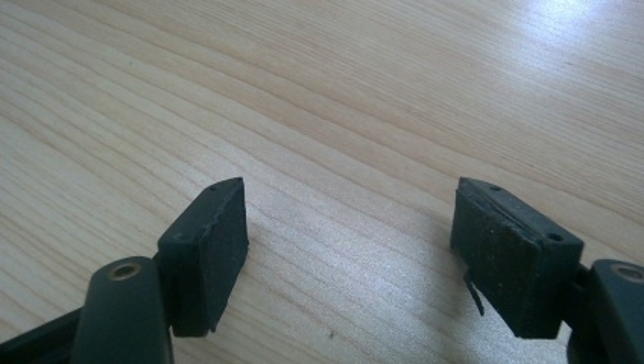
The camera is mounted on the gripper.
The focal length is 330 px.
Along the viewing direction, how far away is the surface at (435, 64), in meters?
0.148 m
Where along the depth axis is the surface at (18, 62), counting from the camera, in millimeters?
151 mm
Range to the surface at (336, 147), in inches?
5.0 in
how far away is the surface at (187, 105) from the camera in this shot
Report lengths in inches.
5.4 in
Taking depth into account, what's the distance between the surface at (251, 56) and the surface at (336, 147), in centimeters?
6.4 cm
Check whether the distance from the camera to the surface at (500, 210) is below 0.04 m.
no
